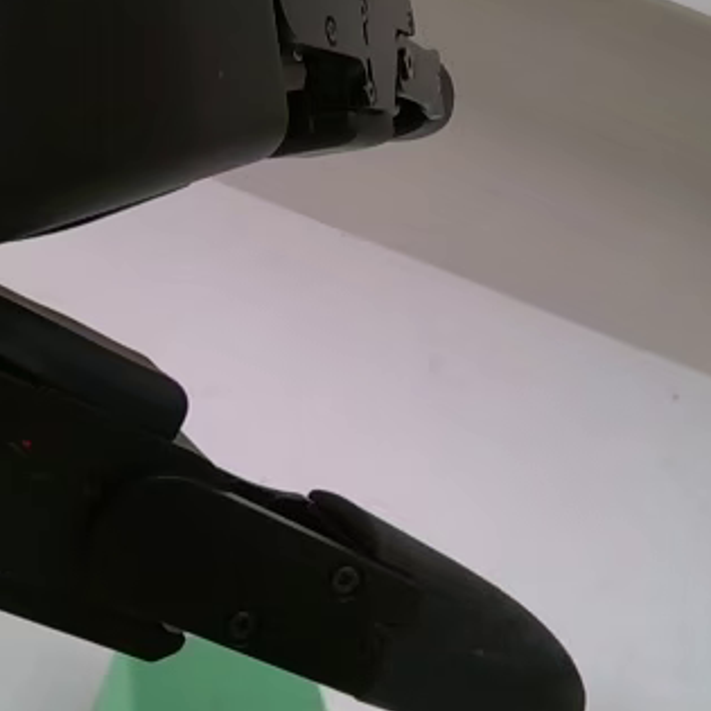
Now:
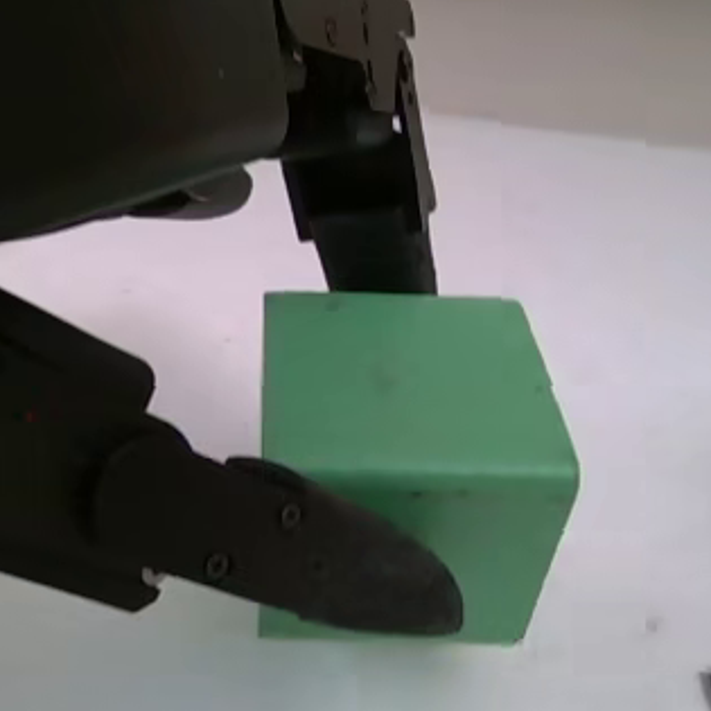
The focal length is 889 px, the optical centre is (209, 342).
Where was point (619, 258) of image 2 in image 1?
[491, 488]
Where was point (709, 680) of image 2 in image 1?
out of view
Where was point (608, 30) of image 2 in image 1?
[534, 256]
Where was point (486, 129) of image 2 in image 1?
[411, 324]
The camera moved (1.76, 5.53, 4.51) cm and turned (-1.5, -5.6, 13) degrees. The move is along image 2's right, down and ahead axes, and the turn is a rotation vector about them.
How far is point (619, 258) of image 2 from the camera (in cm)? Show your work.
Same point in image 1: (491, 488)
Lens distortion: small
Without the rotation = (491, 488) rotated by (1.5, 5.6, -13) degrees = (613, 390)
Shift in y = 390 − 258 = 132 px
Pixels from centre = 390 − 342 = 48 px
Depth = (focal length × move down − pixels from centre × move ahead) / shift = (889 × 5.53 − 48 × 4.51) / 132 = (4916.17 − 216.48) / 132 = 4699.69 / 132 = 35.6 cm
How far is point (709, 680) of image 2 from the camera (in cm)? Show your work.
Same point in image 1: out of view, so can't triangulate
Estimated depth ≈ 18.6 cm
